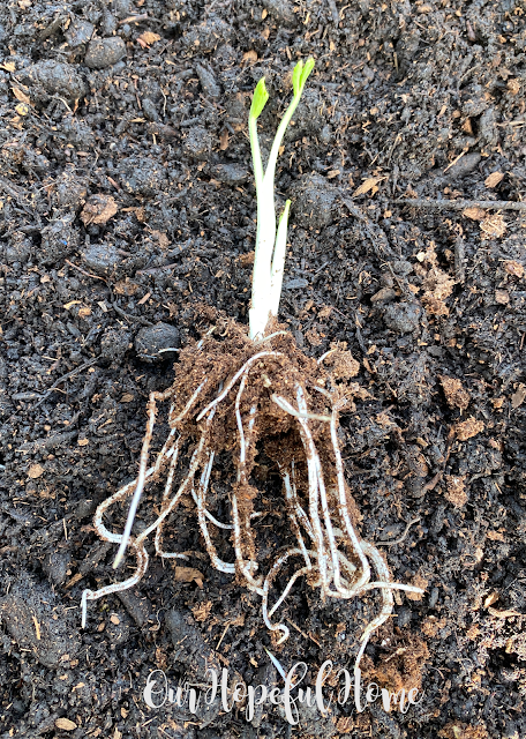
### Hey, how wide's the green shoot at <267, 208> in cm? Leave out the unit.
0.8

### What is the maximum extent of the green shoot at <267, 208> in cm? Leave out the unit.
7.3

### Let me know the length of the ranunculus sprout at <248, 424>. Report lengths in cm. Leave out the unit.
13.7

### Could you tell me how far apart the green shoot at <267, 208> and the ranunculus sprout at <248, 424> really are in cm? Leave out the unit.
5.6

